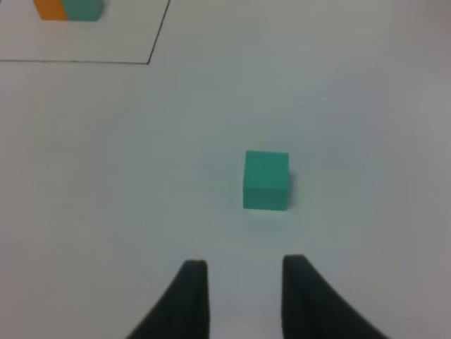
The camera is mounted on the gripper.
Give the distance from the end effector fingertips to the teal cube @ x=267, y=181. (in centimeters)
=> 26.2 centimeters.
